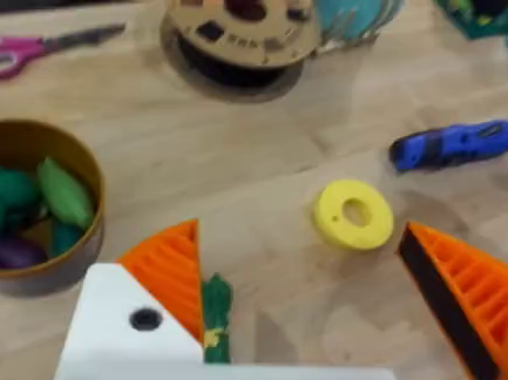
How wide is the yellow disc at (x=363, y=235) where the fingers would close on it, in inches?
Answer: about 3.6 in
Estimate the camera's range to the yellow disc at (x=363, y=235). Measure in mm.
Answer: about 475 mm
